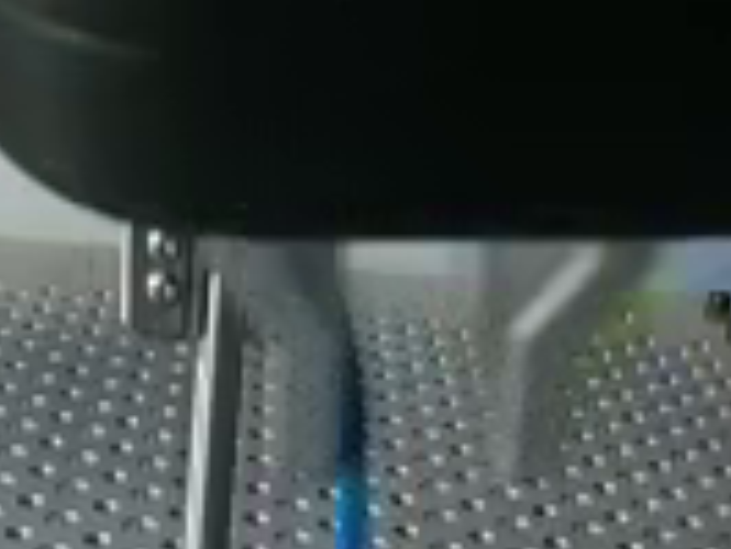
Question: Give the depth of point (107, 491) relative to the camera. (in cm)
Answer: It's roughly 44.3 centimeters from the lens.

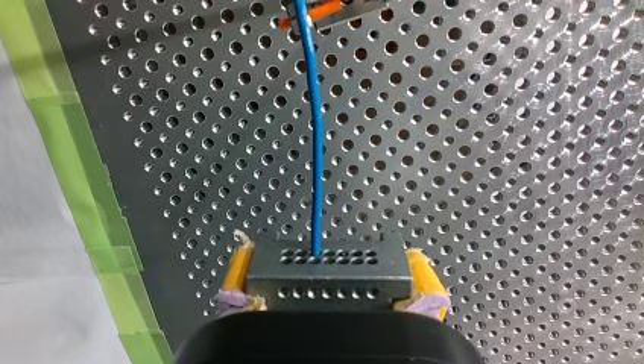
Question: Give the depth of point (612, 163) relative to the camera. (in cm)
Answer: It's roughly 32.2 centimeters from the lens.

